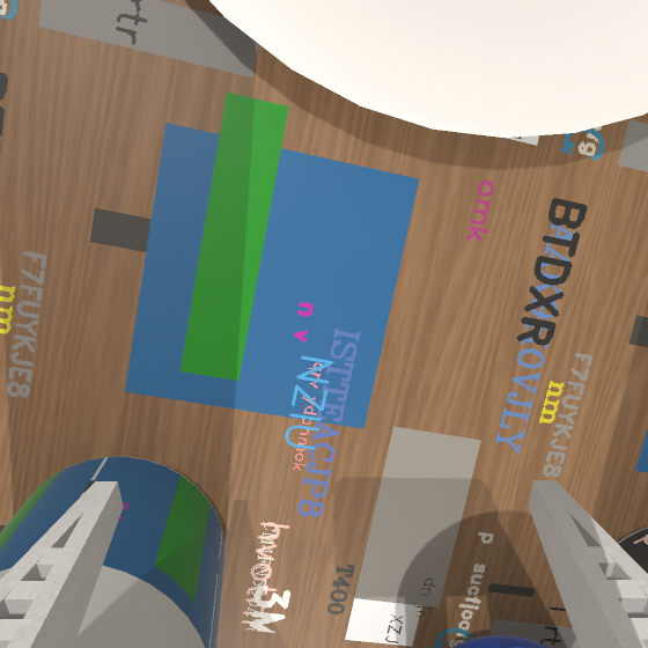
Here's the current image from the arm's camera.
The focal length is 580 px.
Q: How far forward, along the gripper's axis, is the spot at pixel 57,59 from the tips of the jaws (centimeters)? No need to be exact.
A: approx. 11 centimetres
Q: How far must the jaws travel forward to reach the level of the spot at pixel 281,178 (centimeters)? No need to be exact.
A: approx. 11 centimetres
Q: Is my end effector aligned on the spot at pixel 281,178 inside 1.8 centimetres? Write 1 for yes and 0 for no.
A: 0
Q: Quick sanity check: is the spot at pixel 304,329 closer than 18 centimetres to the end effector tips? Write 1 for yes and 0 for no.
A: 1
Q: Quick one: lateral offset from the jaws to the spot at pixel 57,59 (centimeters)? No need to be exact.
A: left 8 centimetres
